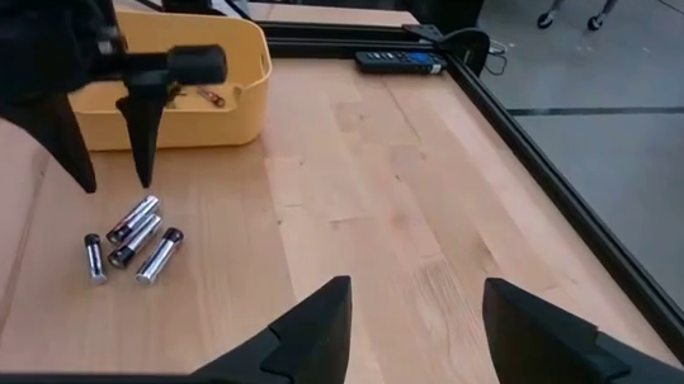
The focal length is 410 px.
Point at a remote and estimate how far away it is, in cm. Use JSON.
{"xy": [374, 61], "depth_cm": 56.8}
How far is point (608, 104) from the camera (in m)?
2.63
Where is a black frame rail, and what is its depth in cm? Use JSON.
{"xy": [296, 39], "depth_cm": 57.5}
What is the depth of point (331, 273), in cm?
34.1
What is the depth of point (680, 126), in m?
2.60
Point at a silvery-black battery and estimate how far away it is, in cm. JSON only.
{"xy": [155, 262], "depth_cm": 30.7}
